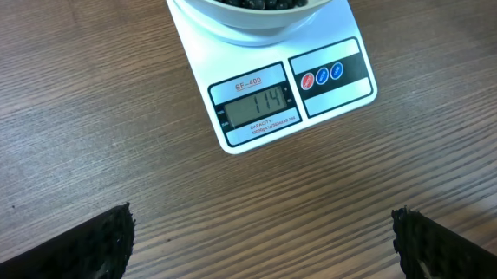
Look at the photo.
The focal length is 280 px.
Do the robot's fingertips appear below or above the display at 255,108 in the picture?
Below.
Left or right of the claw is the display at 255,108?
Left.
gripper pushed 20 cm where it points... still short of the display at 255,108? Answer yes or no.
No.
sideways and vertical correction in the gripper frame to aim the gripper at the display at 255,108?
Left: 1.2 cm; down: 2.2 cm.
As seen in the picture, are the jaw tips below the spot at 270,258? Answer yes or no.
No.
